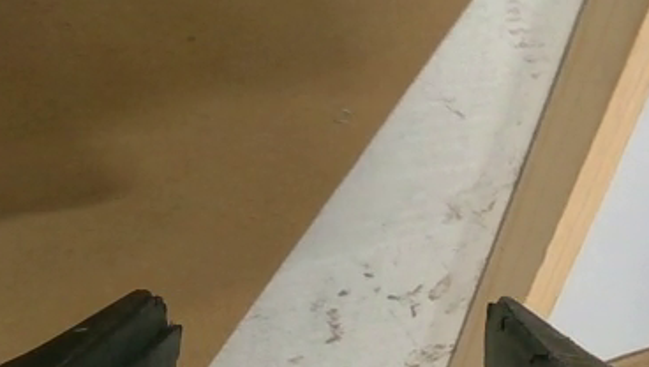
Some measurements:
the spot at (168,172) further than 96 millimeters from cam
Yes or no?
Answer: yes
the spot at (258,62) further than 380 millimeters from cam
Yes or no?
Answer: no
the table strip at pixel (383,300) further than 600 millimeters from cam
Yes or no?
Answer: no
